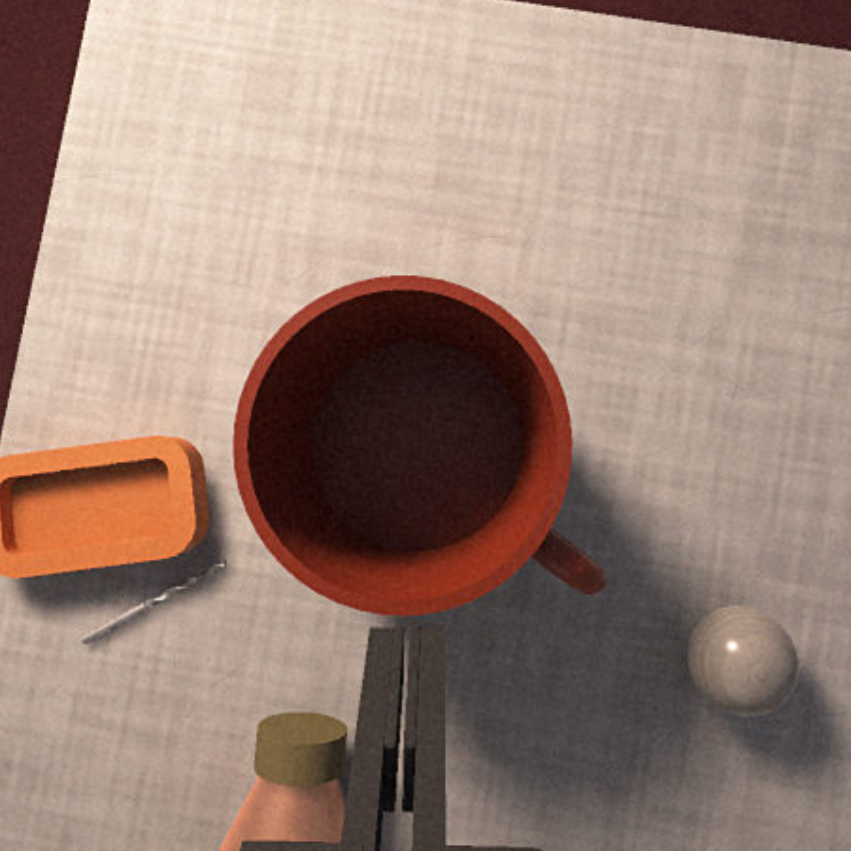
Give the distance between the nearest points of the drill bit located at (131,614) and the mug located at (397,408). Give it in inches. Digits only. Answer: 1.6
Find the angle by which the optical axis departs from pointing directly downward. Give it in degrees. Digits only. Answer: 3
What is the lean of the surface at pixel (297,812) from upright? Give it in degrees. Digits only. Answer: 64
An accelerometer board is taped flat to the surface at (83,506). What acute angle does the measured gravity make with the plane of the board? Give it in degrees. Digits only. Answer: 90
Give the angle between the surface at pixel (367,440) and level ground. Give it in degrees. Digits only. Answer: 0
